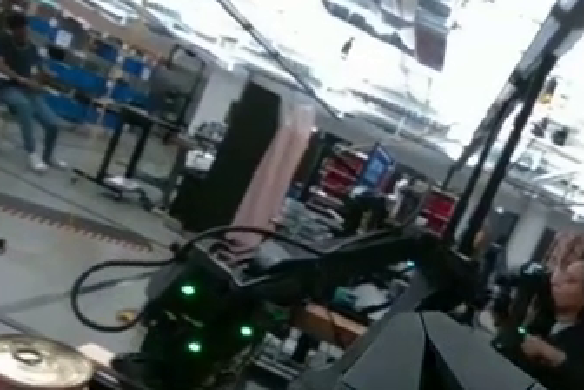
<question>With 30 inches more along my pointing direction, would I still be short of the carried tin at [32, 373]?</question>
<answer>no</answer>
<question>You're trying to reach the carried tin at [32, 373]. Move left or right?</question>
<answer>left</answer>
<question>What vertical jog, in the gripper frame, puts the fingertips in line with the carried tin at [32, 373] (inches)?</question>
<answer>down 7.4 inches</answer>
